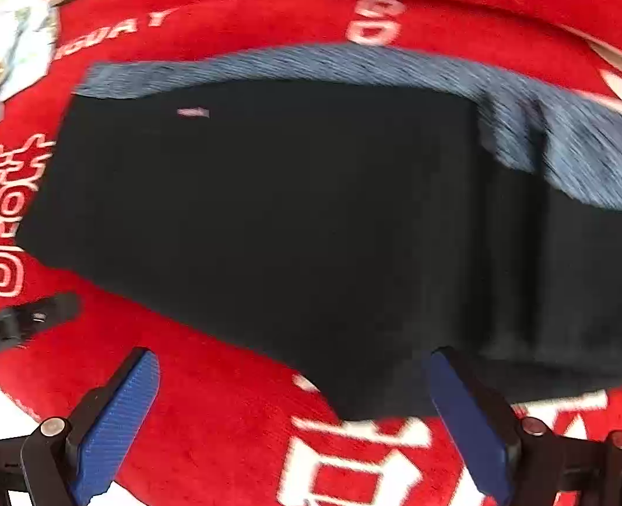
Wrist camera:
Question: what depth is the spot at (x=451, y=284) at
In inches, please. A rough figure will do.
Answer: Depth: 7 inches.

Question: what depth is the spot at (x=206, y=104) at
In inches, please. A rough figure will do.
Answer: Depth: 9 inches.

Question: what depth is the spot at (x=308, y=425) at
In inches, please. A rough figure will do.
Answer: Depth: 8 inches.

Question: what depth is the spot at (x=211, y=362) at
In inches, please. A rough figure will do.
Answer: Depth: 8 inches.

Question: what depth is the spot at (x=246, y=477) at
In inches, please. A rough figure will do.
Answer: Depth: 8 inches.

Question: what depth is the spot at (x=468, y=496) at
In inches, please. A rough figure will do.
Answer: Depth: 6 inches.

